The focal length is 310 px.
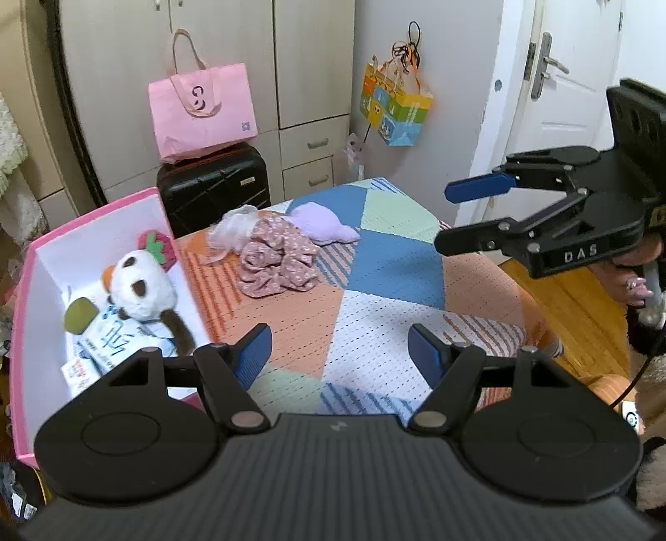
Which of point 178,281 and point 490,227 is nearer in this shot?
point 490,227

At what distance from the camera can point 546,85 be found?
0.69 meters

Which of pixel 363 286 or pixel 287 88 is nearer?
pixel 363 286

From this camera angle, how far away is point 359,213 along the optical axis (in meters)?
0.49

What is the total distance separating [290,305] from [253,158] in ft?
2.30

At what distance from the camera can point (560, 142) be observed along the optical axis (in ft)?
3.05

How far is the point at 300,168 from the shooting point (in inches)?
51.38

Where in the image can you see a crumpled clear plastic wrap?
(233,227)

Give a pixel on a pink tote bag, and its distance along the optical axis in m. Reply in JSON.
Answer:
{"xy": [202, 112], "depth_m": 0.800}

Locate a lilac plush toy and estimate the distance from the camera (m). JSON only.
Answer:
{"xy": [323, 223], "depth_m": 0.422}

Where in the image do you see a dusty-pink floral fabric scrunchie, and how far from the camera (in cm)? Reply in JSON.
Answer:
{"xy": [277, 258], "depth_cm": 36.9}

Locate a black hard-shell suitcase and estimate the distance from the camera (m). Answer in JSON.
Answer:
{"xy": [212, 187], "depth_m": 0.868}

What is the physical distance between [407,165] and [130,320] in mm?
1027

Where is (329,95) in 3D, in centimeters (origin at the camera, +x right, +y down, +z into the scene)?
(-2.9, -66.4, 115.2)

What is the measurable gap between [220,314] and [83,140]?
0.90m

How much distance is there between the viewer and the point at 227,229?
0.38 meters

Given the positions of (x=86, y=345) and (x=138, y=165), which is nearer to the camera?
(x=86, y=345)

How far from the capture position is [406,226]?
1.559 feet

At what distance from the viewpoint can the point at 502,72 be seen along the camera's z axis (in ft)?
2.11

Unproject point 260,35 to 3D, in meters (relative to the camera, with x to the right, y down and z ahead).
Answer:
(-0.258, -0.749, 0.834)

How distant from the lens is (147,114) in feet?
2.57

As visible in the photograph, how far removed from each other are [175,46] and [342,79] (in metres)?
0.68
